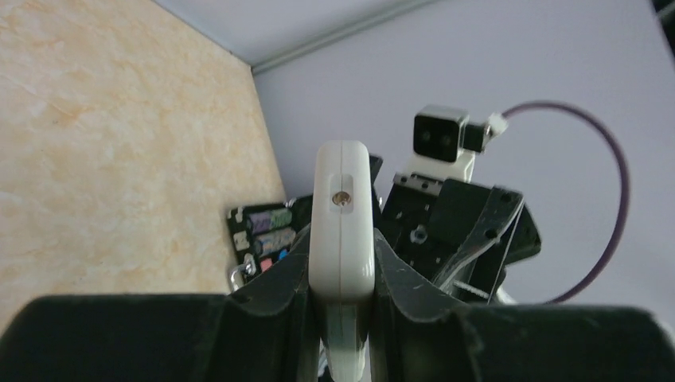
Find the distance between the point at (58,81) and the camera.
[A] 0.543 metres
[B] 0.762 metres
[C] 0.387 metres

C

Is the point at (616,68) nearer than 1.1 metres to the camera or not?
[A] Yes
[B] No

A

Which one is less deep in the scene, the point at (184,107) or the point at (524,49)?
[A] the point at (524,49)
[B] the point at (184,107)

B

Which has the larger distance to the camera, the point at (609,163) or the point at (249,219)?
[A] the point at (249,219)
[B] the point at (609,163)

B

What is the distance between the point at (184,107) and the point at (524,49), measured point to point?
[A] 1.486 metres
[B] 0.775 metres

B

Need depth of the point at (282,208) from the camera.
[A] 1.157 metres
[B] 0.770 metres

B

